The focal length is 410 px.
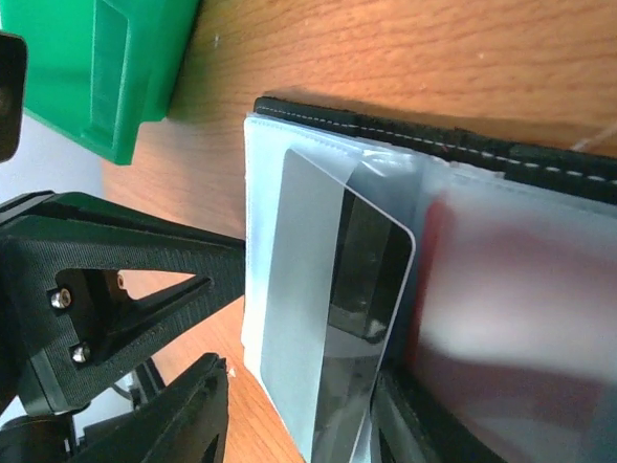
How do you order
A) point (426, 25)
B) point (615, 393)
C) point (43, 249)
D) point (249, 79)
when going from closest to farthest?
point (615, 393)
point (426, 25)
point (43, 249)
point (249, 79)

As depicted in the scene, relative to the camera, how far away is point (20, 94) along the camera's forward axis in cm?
14.2

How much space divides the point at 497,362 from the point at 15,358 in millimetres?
143

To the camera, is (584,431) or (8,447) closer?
(584,431)

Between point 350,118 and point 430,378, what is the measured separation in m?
0.07

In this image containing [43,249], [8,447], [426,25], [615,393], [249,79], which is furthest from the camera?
[8,447]

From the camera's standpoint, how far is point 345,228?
0.302 feet

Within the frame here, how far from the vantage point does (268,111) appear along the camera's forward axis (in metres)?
0.14

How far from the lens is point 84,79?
0.923ft

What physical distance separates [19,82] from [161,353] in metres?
0.27

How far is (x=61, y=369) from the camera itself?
0.13 meters

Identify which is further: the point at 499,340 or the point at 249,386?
the point at 249,386

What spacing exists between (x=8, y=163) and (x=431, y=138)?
61.0cm

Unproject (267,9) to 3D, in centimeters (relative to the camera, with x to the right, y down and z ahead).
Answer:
(-1.4, -7.4, 13.7)

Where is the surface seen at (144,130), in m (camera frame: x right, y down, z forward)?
(-0.124, -0.076, 0.304)

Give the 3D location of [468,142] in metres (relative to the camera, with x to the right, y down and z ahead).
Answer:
(0.030, -0.017, 0.078)

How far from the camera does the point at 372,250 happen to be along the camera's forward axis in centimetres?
8.5

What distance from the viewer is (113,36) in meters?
0.17

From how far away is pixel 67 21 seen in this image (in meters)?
0.28

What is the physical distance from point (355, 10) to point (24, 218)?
118 mm

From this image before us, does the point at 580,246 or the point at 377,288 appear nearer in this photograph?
the point at 580,246

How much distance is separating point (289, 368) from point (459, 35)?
0.10 m

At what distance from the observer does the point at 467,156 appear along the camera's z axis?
0.256 ft
